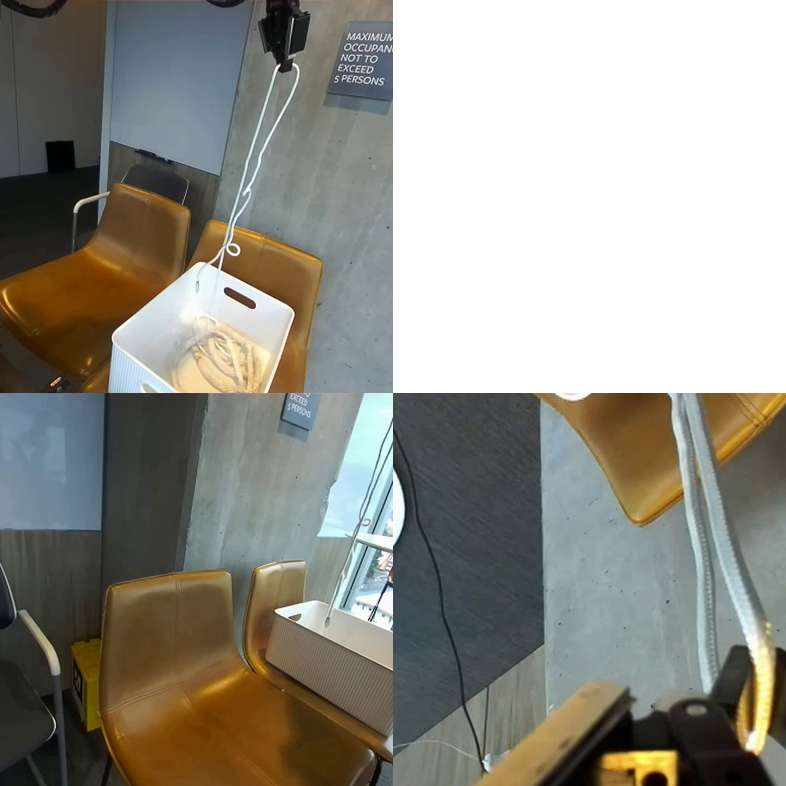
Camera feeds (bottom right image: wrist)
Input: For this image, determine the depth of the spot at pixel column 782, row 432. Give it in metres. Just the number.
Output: 0.80
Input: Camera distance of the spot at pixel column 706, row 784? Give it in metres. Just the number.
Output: 0.09
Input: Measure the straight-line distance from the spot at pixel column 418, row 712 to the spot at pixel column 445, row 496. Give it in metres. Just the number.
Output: 0.95
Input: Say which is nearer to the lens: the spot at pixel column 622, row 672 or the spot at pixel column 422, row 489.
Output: spot at pixel column 622, row 672
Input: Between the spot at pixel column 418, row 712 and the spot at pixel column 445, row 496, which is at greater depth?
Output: spot at pixel column 418, row 712
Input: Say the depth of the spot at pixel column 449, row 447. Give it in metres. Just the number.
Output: 1.64
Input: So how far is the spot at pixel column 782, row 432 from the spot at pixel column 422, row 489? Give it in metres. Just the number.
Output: 1.15
